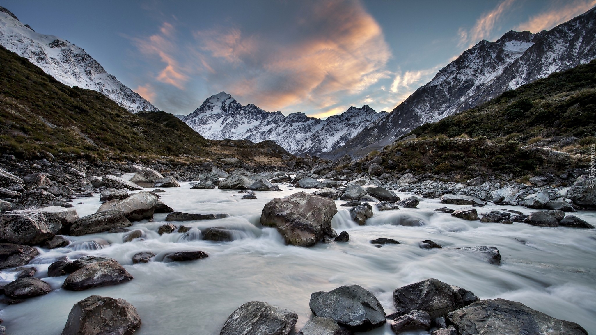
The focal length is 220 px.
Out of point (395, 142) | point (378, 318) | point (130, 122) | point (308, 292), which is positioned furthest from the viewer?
point (130, 122)

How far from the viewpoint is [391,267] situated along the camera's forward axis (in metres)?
4.49

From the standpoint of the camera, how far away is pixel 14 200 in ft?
18.7

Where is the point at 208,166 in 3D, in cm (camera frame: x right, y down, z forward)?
(-1146, -13, 2819)

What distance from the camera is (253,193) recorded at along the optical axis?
1242 cm

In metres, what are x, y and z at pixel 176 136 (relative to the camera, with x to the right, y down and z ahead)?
(-24.36, -6.16, 44.12)

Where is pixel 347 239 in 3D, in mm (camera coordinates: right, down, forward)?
(1308, 1881, 5770)

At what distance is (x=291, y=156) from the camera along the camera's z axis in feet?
218

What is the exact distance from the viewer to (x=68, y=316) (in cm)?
223

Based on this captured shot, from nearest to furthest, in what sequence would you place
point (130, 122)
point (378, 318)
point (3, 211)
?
point (378, 318) → point (3, 211) → point (130, 122)

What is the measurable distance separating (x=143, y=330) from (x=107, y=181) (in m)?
10.1

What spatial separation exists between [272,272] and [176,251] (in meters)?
2.08

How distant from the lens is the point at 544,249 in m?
5.20

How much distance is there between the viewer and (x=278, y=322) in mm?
2217

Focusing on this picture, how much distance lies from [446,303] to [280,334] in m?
1.95

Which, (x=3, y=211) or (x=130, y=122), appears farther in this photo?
(x=130, y=122)

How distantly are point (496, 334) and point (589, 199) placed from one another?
384 inches

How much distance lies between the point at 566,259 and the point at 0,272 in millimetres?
10121

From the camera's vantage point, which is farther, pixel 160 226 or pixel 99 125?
pixel 99 125

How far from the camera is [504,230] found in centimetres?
630

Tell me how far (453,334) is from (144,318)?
333 centimetres

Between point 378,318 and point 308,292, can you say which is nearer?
point 378,318

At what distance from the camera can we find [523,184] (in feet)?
32.2
